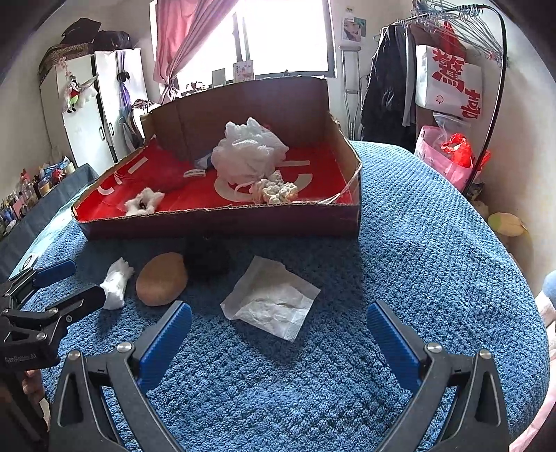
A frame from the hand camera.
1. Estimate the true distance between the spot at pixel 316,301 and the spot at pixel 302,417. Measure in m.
0.078
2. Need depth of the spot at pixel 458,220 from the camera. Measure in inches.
7.3
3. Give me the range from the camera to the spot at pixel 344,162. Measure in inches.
7.8
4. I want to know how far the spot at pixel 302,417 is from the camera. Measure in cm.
8.3
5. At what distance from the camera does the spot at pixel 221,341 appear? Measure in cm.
12.3
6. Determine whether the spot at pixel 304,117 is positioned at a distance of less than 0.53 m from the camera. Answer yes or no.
yes
